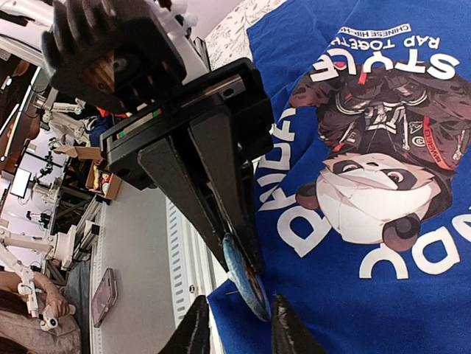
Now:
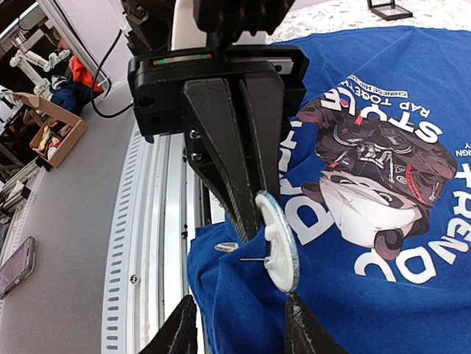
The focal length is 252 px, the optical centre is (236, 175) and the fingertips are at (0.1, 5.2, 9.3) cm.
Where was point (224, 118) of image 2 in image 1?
[177, 176]
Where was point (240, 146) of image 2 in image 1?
[197, 198]
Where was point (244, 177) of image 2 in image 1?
[209, 225]
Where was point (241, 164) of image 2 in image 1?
[203, 215]
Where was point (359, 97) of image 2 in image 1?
[357, 50]
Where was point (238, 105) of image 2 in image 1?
[191, 155]
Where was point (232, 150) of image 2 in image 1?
[191, 204]
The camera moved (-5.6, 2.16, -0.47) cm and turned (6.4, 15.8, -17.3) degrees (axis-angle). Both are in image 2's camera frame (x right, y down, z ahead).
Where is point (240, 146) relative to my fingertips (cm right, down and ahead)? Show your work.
In image 1: (197, 198)
Lens distortion: small
Corrected for the turn = (197, 198) rotated by (-6.4, -15.8, 17.3) degrees = (110, 205)
Shift in x = 110 - 240 = -130 px
Pixels from centre = 110 - 236 = -126 px
Depth = (focal length × move right - pixels from centre × move ahead) / shift = (252 × (-5.6) - (-126) × (-0.47)) / (-130) = (-1411.2 - 59.22) / (-130) = -1470.42 / (-130) = 11.3 cm
Right of the camera = (x - centre x) × depth / focal length = (240 - 236) × 11.3 / 252 = 0.2 cm
Down from the camera = (y - centre y) × depth / focal length = (146 - 175) × 11.3 / 252 = -1.3 cm
From the fingertips = (right, down, depth) - fingertips = (0.2, -1.3, 11.3) - (0.1, 5.2, 9.3) = (0.1, -6.5, 2.0) cm
Between the fingers? no
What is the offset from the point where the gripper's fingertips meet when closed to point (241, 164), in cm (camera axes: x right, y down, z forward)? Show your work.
In image 1: (203, 215)
Lens distortion: small
Corrected for the turn = (203, 215) rotated by (-6.4, -15.8, 17.3) degrees = (110, 225)
Shift in x = 110 - 241 = -131 px
Pixels from centre = 110 - 236 = -126 px
Depth = (focal length × move right - pixels from centre × move ahead) / shift = (252 × (-5.6) - (-126) × (-0.47)) / (-131) = (-1411.2 - 59.22) / (-131) = -1470.42 / (-131) = 11.2 cm
Right of the camera = (x - centre x) × depth / focal length = (241 - 236) × 11.2 / 252 = 0.2 cm
Down from the camera = (y - centre y) × depth / focal length = (164 - 175) × 11.2 / 252 = -0.5 cm
From the fingertips = (right, down, depth) - fingertips = (0.2, -0.5, 11.2) - (0.1, 5.2, 9.3) = (0.1, -5.7, 1.9) cm
Between the fingers? no
